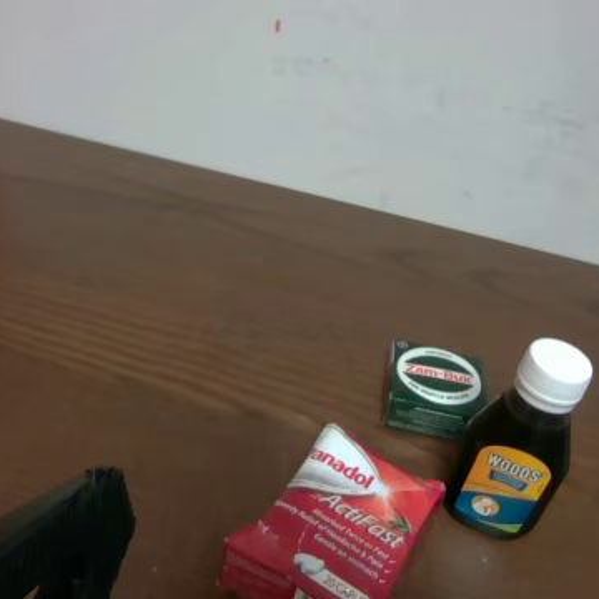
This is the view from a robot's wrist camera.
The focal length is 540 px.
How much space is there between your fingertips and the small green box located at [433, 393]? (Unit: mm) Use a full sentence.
The Euclidean distance from the gripper fingertips to the small green box located at [433, 393] is 244 mm.
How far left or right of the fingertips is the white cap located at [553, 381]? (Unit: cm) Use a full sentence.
The left/right gap between the gripper fingers and the white cap located at [553, 381] measures 7.7 cm to the right.
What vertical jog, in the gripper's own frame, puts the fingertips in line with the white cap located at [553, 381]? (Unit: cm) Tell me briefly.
Move 6.0 cm down.
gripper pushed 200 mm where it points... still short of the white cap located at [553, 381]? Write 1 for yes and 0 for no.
0
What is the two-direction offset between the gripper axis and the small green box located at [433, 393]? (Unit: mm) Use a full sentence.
Move the gripper 38 mm to the right and 126 mm down.
